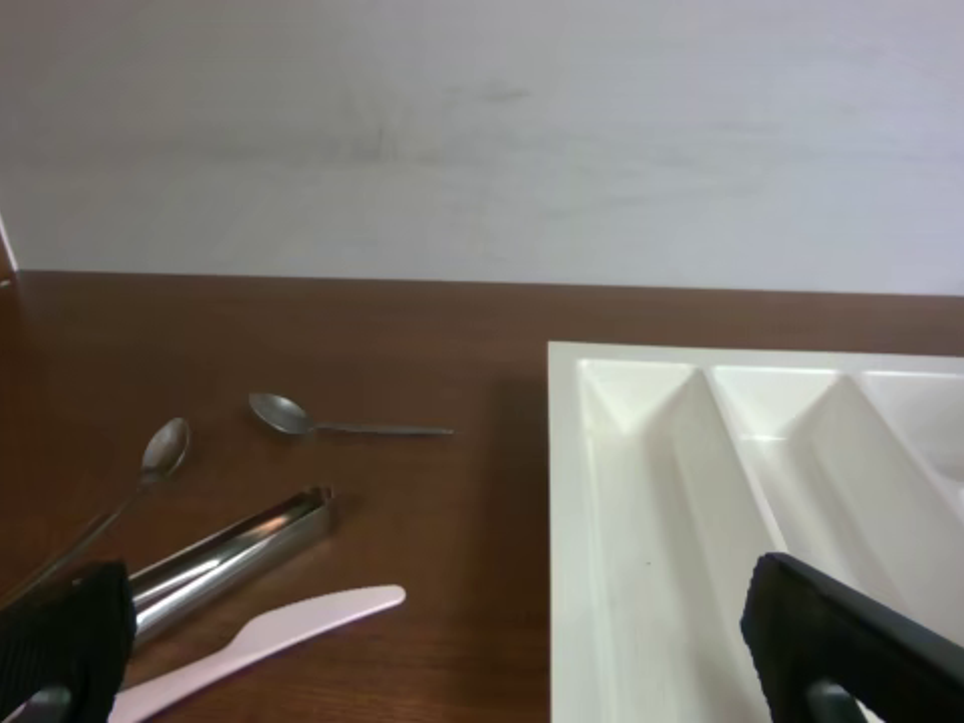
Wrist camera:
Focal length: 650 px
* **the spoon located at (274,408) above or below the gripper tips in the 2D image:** above
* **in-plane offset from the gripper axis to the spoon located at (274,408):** 4.3 inches to the left, 5.5 inches down
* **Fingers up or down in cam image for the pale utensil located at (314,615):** down
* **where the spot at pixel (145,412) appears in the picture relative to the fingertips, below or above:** above
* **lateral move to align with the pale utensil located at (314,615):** 2.3 inches to the left
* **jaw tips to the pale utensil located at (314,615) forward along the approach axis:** 5.7 inches
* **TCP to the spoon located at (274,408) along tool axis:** 11.6 inches
